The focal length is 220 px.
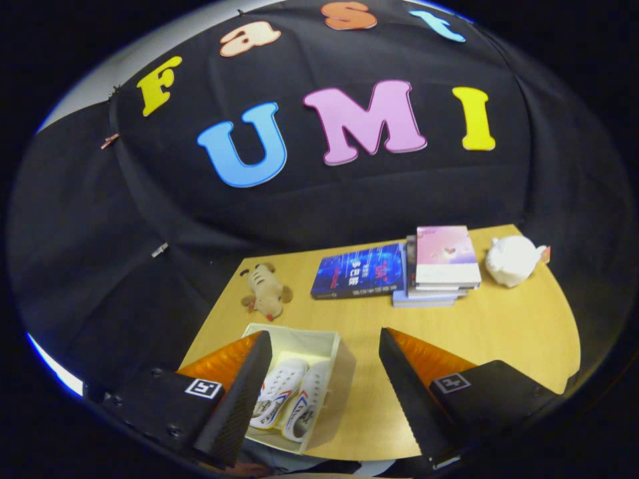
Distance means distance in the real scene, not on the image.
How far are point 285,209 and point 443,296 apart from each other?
670 millimetres

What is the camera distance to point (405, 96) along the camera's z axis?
525 mm

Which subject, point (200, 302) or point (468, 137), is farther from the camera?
point (200, 302)

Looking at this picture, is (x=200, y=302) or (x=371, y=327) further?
(x=200, y=302)

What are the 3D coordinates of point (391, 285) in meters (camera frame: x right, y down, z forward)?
(0.184, 0.133, 0.525)

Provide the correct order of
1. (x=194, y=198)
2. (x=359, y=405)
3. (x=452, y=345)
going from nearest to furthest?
(x=359, y=405) → (x=452, y=345) → (x=194, y=198)

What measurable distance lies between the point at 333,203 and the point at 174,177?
0.76 meters

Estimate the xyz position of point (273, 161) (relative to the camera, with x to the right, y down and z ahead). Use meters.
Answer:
(-0.168, -0.328, 0.747)

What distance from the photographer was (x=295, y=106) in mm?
604

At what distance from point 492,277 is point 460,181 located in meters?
0.43

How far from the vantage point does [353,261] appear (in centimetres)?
68.1

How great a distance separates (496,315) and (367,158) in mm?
679

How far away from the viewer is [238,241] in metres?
1.03

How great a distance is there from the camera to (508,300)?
0.39 meters

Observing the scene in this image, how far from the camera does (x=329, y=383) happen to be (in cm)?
26.2

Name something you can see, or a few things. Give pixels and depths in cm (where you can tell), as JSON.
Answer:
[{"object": "open storage box", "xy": [324, 374]}, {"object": "worktop", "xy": [492, 333], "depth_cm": 34.0}, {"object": "plush toy", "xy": [265, 293], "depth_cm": 66.0}]

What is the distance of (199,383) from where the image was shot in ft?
0.20

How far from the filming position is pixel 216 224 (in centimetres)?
96.4
